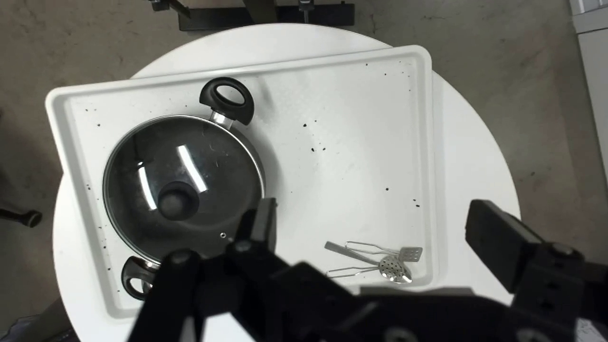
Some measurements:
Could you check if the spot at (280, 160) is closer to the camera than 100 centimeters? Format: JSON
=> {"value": true}
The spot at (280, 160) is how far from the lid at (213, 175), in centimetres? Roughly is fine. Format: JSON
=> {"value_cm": 12}
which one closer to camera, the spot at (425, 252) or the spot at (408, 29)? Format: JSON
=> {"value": "spot at (425, 252)"}
